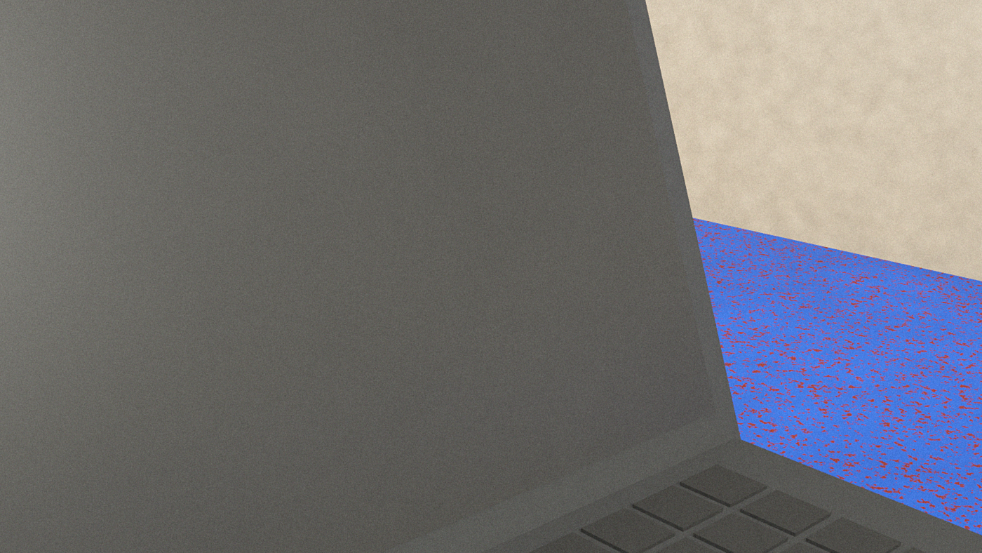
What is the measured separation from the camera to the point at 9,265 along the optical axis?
0.718 ft

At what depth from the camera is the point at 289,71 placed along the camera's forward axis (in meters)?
0.26

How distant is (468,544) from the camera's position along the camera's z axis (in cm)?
28.0

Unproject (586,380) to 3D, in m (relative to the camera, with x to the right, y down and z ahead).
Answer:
(0.024, 0.026, 0.311)

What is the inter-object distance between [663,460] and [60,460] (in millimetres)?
164

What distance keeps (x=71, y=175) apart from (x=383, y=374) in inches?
3.13

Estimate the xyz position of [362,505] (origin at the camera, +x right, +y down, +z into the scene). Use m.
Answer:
(-0.027, 0.049, 0.262)

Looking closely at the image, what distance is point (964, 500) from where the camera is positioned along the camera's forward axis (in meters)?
0.34

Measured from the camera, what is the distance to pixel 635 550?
0.28 metres

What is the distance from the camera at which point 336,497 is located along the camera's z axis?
0.845 feet

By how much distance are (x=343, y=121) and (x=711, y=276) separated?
0.30 meters

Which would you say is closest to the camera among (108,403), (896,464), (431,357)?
(108,403)

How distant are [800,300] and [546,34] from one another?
23.6 centimetres

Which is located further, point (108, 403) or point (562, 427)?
point (562, 427)

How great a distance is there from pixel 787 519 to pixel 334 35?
15.9 centimetres

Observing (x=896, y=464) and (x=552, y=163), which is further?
(x=896, y=464)

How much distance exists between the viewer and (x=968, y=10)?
2.88 metres

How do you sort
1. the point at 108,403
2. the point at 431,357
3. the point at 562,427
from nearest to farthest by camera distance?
the point at 108,403
the point at 431,357
the point at 562,427

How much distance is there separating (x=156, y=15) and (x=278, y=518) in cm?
10.4

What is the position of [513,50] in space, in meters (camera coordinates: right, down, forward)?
(0.006, -0.057, 0.308)

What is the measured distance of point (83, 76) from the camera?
232 mm

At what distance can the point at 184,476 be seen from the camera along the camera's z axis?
9.29 inches

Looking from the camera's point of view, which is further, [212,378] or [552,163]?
[552,163]
